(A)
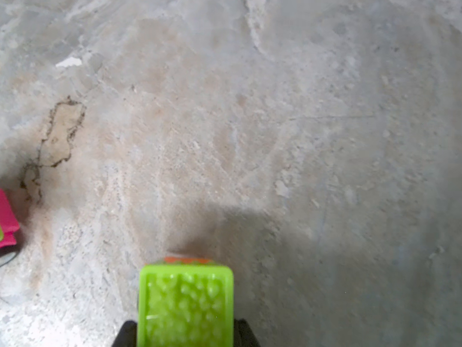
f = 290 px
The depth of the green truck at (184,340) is 7.6 cm.
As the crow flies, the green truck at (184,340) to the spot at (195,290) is 1.2 cm.
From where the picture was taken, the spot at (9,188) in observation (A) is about 10.4 cm away.
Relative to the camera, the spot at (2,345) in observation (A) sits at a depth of 9.7 cm.
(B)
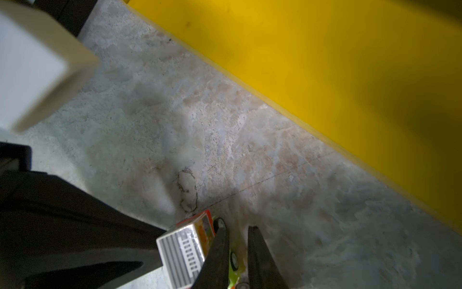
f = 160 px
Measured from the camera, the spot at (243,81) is 13.1 cm away.
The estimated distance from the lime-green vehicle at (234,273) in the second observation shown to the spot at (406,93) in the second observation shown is 16.1 cm.
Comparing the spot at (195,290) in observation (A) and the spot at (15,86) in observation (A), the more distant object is the spot at (15,86) in observation (A).
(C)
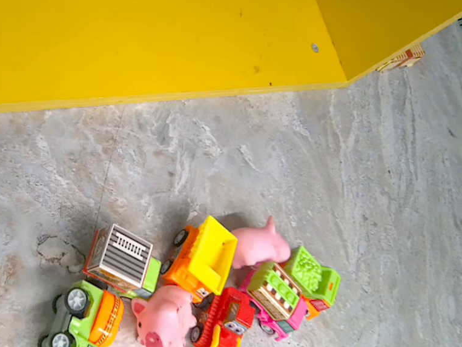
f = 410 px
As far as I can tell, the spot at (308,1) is 46.2 cm from the camera.
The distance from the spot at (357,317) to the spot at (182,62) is 24.5 cm.
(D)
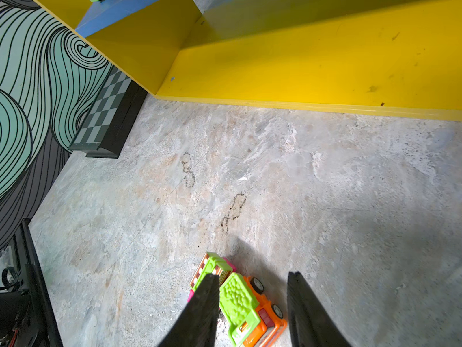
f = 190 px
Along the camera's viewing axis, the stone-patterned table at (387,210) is 13.0 cm out.
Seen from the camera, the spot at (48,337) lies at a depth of 31.5 cm.
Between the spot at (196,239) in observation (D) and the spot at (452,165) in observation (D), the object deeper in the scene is the spot at (196,239) in observation (D).
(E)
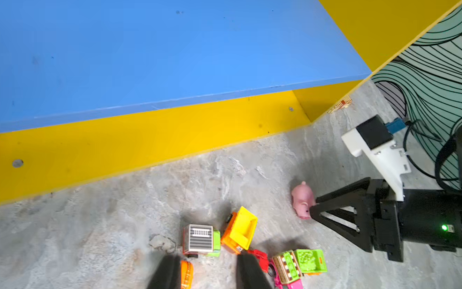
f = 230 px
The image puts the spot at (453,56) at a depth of 57.2 cm.
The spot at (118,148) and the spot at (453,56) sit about 72.7 cm from each other.
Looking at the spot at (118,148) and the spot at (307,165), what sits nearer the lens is the spot at (118,148).
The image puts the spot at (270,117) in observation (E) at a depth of 42.7 cm.
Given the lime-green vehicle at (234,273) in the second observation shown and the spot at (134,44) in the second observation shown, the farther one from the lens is the spot at (134,44) in the second observation shown.
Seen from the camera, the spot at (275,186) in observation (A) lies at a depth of 11.3 cm.
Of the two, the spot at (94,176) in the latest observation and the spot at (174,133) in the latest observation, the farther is the spot at (174,133) in the latest observation.
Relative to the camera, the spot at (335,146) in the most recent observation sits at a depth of 48.1 cm.
